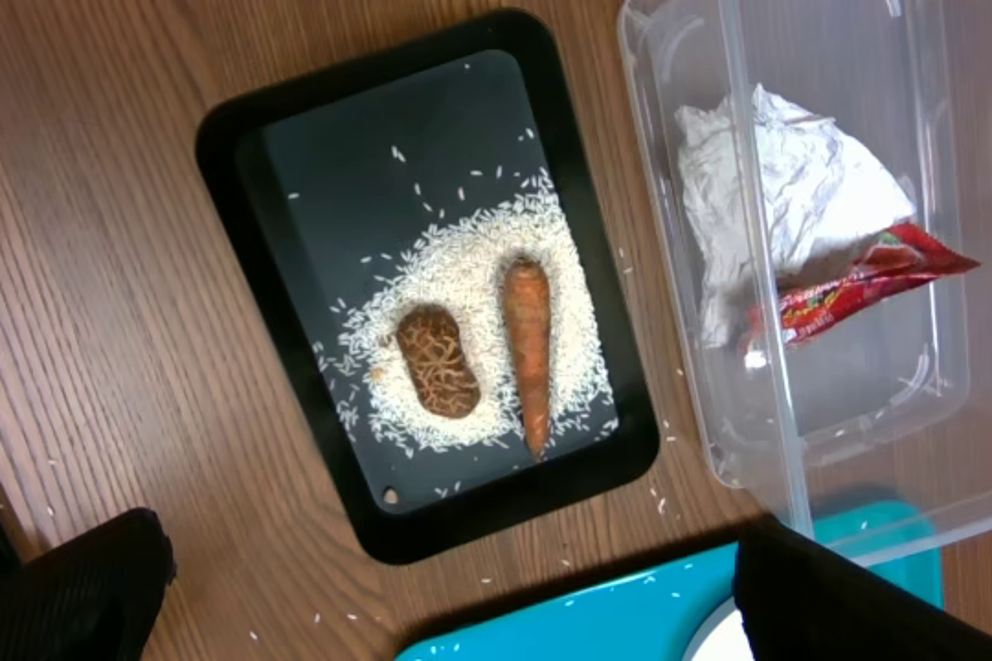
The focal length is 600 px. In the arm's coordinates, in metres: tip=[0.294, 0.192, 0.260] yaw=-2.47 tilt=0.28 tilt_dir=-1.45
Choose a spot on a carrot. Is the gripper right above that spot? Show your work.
Carrot: pixel (528, 285)
Where the gripper would land: (386, 294)
Gap right in the picture ≈ 0.077 m
Gap up in the picture ≈ 0.007 m
Picture right, in the arm's axes = (cos(yaw), sin(yaw)) = (cos(-2.47), sin(-2.47)) = (-0.783, -0.622)
Picture up, in the arm's axes = (-sin(yaw), cos(yaw)) = (0.622, -0.783)
Move = gap right × picture right + gap up × picture up = 0.077 × (-0.783, -0.622) + 0.007 × (0.622, -0.783) = (-0.056, -0.053) m
Goal = tip + move = (0.294, 0.192) + (-0.056, -0.053) = (0.238, 0.139) m
Length of the move = √((-0.056)² + (-0.053)²) = 0.077 m
Lined up (within 0.02 m)? 0.077 ≥ 0.02, so no
